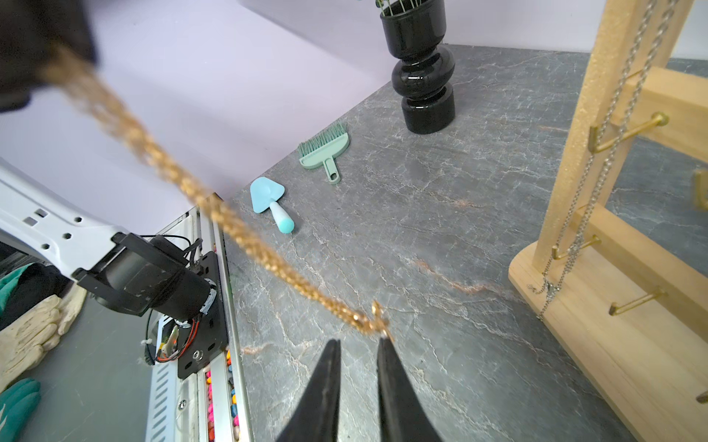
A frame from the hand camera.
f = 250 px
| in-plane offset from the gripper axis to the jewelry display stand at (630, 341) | right 20.5 cm and down 7.5 cm |
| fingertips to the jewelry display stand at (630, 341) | 22.8 cm |
